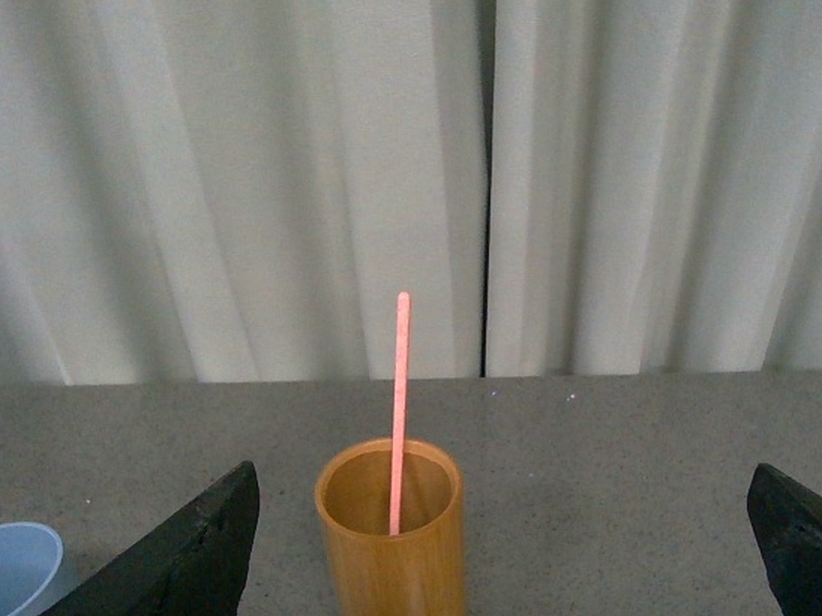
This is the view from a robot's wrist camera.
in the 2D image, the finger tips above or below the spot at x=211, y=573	above
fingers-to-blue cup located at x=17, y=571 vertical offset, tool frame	22.4 centimeters down
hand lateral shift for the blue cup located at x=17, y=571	26.4 centimeters left
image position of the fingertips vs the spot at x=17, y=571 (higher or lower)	higher
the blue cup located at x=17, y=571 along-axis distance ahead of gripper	16.2 centimeters
